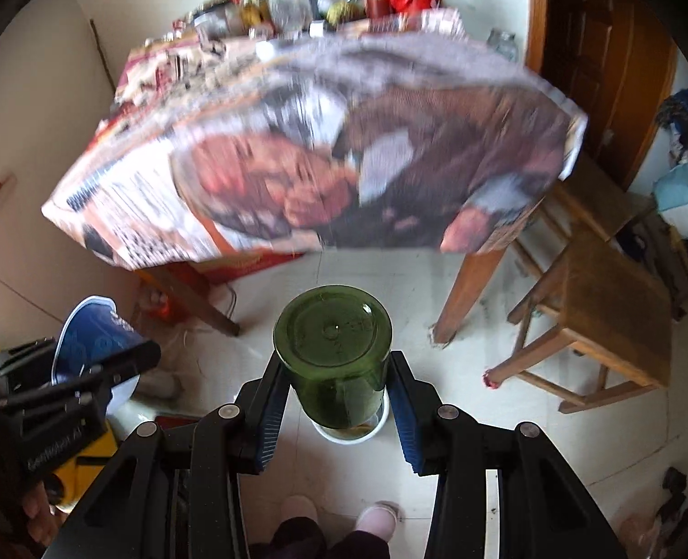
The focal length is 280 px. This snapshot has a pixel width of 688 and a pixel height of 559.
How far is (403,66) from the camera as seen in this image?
211mm

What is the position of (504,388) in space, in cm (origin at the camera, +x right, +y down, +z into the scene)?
(48.0, 31.7, 69.2)

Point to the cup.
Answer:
[92, 334]

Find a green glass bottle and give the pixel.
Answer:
[333,334]

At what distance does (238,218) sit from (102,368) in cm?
23.3

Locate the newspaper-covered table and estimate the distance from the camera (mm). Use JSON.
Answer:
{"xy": [343, 148], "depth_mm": 220}

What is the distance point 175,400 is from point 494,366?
41.86 inches

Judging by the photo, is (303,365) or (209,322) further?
(209,322)

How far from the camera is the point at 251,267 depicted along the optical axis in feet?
3.20

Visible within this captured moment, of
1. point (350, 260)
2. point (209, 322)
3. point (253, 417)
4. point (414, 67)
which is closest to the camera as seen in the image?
point (253, 417)

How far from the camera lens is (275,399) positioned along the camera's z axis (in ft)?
0.29

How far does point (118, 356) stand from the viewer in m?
0.13

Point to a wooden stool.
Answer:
(615, 307)

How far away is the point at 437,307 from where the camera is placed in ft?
2.79

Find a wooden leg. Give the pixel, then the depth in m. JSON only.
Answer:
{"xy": [465, 298], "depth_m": 0.508}

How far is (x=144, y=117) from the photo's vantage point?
299 millimetres

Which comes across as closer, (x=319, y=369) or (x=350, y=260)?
(x=319, y=369)

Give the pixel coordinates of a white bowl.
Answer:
(349, 432)

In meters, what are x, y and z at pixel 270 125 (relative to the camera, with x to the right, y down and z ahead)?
(-0.059, -0.128, 0.201)

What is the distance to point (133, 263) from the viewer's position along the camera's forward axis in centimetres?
40.4

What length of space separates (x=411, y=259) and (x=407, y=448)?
90.3cm

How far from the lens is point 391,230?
31.6 cm

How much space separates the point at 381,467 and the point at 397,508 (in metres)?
0.14
